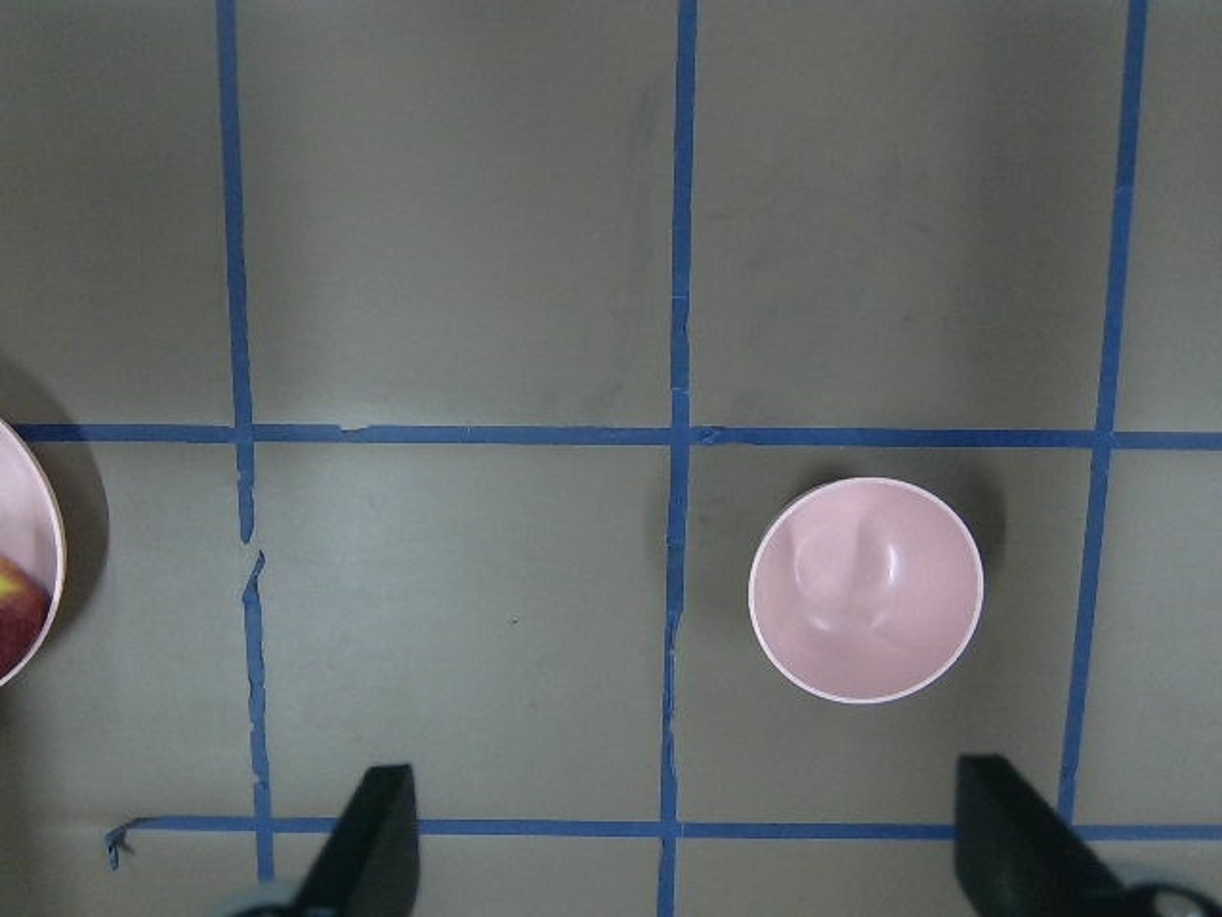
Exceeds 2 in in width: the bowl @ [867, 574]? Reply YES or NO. YES
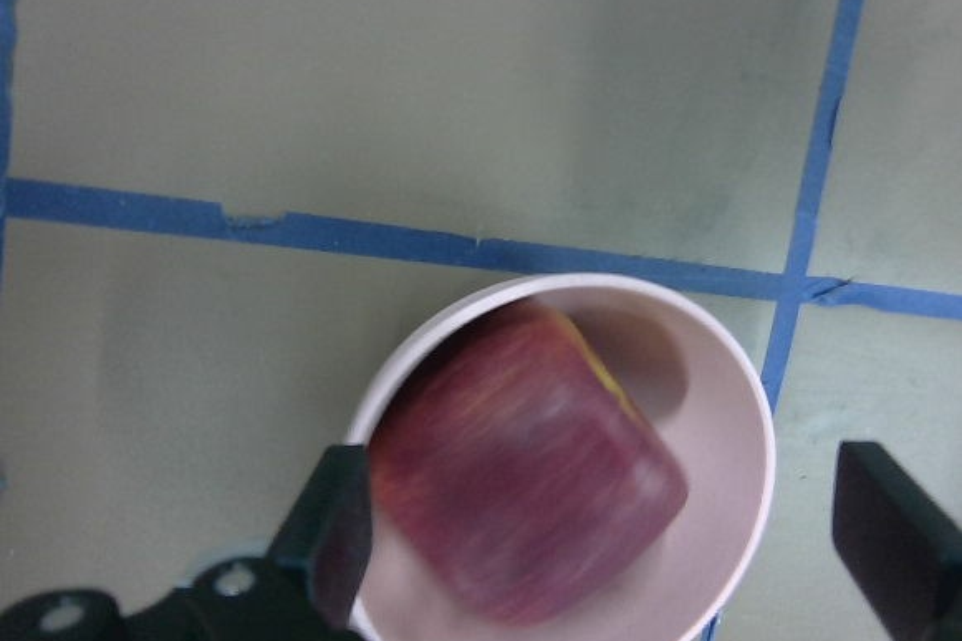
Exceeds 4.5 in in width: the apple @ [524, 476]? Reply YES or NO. NO
